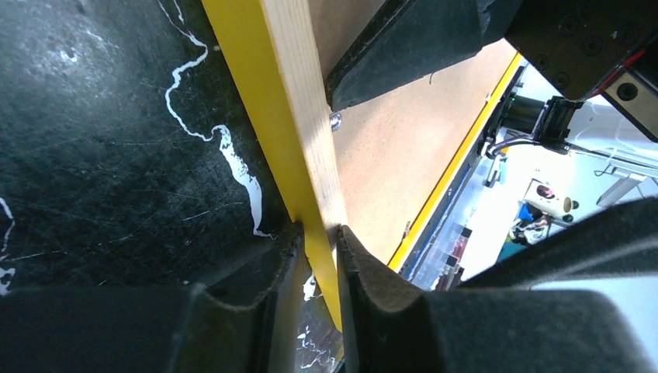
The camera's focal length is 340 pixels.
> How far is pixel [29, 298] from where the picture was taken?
3.3 cm
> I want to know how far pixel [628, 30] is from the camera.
9.7 cm
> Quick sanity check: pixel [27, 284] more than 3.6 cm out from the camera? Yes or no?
yes
